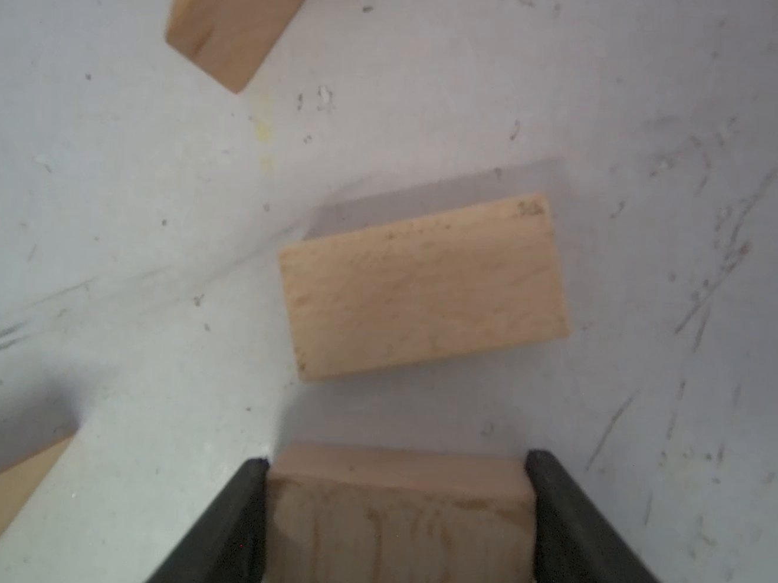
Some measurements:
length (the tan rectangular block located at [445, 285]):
59 mm
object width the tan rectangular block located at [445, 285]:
28 mm
